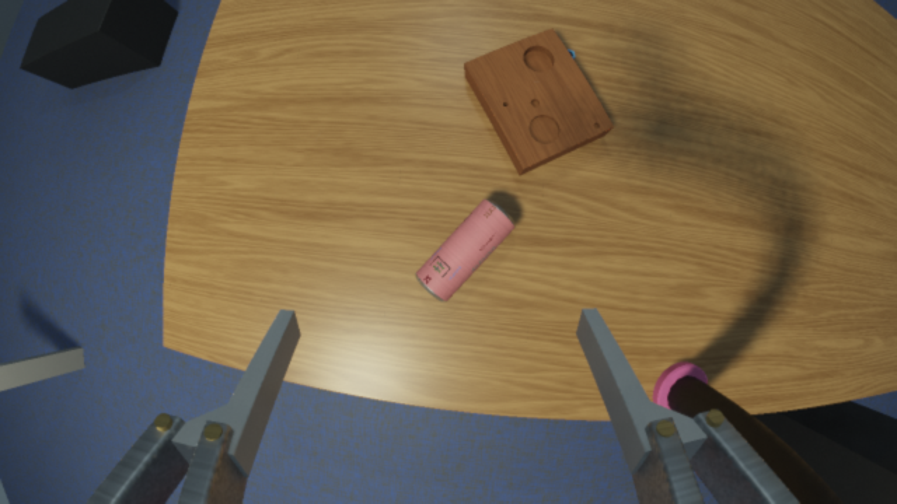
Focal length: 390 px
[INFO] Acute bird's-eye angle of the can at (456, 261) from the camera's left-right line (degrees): 47
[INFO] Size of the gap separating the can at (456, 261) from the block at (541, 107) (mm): 55
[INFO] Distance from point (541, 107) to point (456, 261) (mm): 224
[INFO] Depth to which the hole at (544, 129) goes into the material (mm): 7
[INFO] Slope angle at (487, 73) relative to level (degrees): 0
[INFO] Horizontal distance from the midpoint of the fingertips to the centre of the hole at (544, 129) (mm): 205
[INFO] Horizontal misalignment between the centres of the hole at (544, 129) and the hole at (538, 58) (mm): 102
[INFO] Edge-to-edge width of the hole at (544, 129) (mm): 39
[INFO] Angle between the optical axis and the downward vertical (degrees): 4
